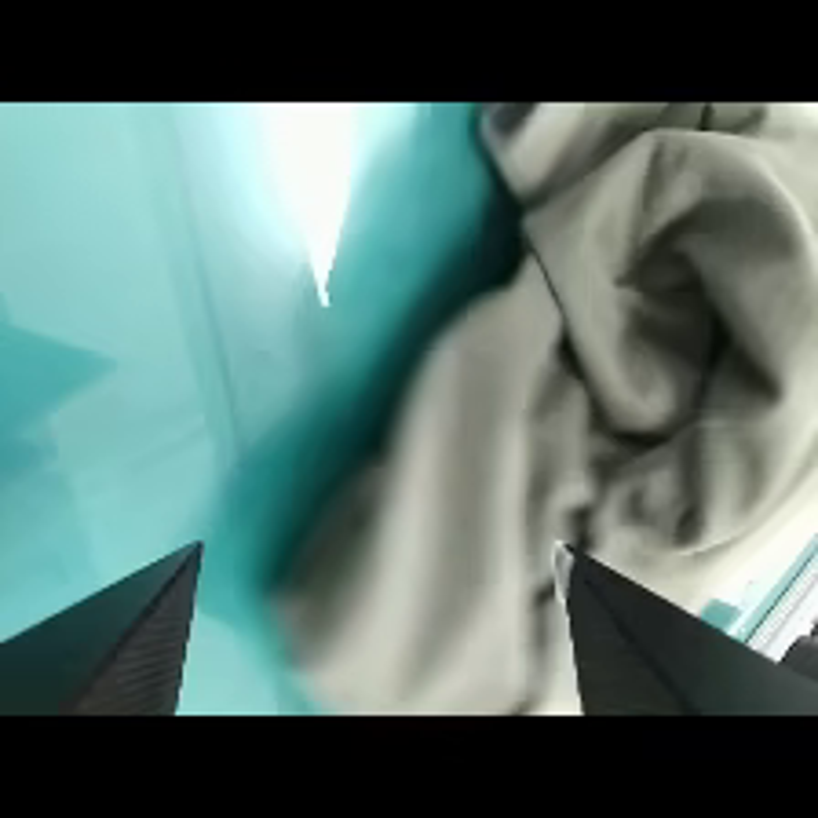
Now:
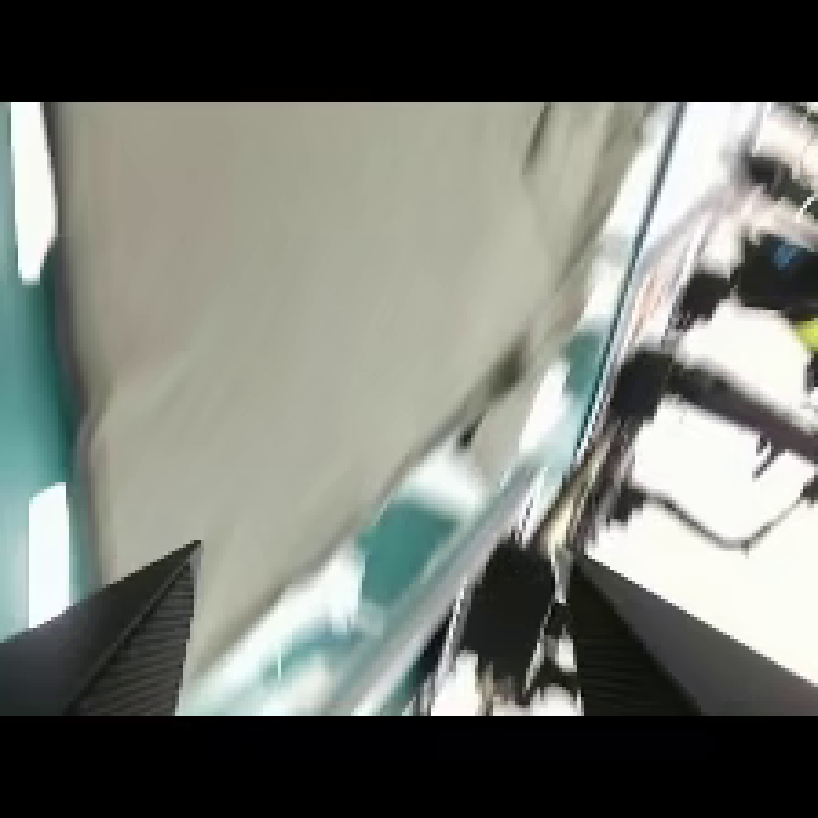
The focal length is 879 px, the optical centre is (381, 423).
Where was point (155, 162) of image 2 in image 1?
out of view
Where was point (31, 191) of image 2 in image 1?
out of view
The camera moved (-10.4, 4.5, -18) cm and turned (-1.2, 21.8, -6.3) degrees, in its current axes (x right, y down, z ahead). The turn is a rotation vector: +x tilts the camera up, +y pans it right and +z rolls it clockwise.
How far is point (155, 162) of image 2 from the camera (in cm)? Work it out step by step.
In image 1: out of view, so can't triangulate
Depth by eye ≈ 23.6 cm
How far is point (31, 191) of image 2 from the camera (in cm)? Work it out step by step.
In image 1: out of view, so can't triangulate
Depth by eye ≈ 20.3 cm
